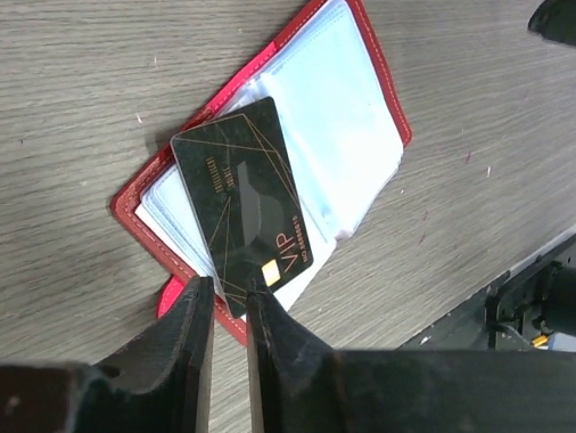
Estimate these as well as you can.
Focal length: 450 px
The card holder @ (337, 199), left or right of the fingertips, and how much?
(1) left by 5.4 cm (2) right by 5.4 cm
(2) right by 5.4 cm
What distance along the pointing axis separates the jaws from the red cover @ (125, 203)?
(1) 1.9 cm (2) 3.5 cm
(2) 3.5 cm
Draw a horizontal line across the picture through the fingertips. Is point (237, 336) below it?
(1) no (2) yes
(2) yes
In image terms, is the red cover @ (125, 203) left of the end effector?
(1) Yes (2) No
(1) Yes
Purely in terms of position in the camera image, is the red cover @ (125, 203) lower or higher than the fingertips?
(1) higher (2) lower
(1) higher
